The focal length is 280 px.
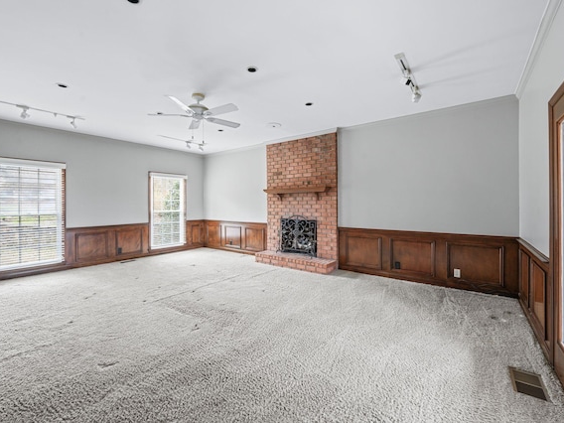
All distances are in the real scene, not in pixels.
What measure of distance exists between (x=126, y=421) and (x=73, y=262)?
5041mm

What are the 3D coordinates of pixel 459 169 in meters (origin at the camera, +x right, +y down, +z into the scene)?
(2.66, -0.64, 4.32)

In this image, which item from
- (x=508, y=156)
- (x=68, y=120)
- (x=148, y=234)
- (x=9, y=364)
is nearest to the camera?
(x=9, y=364)

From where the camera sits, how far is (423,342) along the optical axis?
2.69 metres

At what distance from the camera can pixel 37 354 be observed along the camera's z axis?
2.38m

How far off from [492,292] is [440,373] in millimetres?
2556

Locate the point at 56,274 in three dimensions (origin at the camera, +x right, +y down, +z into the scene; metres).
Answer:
(-4.20, 1.17, 5.05)

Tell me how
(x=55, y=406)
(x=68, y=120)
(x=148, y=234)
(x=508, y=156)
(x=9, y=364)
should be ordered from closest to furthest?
(x=55, y=406)
(x=9, y=364)
(x=508, y=156)
(x=68, y=120)
(x=148, y=234)

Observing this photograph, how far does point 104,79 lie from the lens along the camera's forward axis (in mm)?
3186

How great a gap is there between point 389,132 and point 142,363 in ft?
15.7

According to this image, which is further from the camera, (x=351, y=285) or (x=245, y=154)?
(x=245, y=154)

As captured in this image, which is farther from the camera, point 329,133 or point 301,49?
point 329,133

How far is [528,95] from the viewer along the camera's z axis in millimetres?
3319

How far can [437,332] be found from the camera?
2.91 m

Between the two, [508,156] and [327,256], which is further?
[327,256]

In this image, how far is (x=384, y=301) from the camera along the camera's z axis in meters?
3.78

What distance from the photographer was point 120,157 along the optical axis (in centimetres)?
623

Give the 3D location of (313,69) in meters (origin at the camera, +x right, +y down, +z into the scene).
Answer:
(0.33, -1.55, 3.06)

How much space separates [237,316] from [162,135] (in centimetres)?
429

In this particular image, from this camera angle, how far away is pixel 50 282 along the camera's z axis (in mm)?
4548

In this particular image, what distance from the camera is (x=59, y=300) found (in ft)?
12.2

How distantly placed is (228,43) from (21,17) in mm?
1590

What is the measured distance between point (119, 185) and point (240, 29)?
519cm
